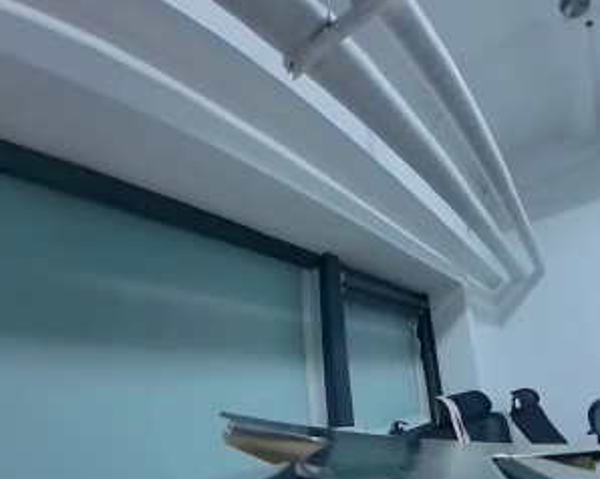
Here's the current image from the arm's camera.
Operator: Along the viewing direction, how far away is the spot at pixel x=127, y=359, in m? No need to be exact.
Robot: about 0.78 m
Operator: Give me the depth of the spot at pixel x=582, y=160. (Unit: m) No need to be exact.
Robot: about 2.16 m
Operator: Straight-line distance, the spot at pixel x=582, y=160 to the spot at pixel x=127, y=359, in m? No need to be exact.
Robot: about 3.58 m
Operator: I need to know which is nearer the camera, the spot at pixel x=168, y=252 or the spot at pixel x=343, y=164.
Robot: the spot at pixel x=168, y=252
Operator: Depth difference? the spot at pixel x=296, y=274 vs. the spot at pixel x=290, y=198. (Unit: m) No need to be exact.
Robot: about 0.32 m
Operator: Depth reading at the spot at pixel x=488, y=91, in m? No need to be exact.
Robot: about 2.19 m
